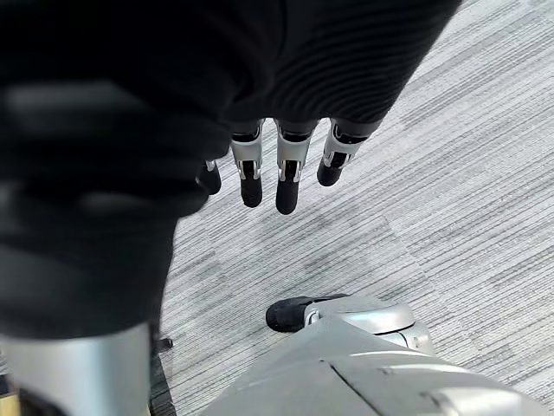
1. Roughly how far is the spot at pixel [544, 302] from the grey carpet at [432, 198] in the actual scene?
247mm.
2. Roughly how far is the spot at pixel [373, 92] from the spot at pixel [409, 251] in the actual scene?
511mm.
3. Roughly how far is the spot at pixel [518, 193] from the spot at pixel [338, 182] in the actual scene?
327mm.
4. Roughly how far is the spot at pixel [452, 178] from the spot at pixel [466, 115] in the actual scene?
141mm.
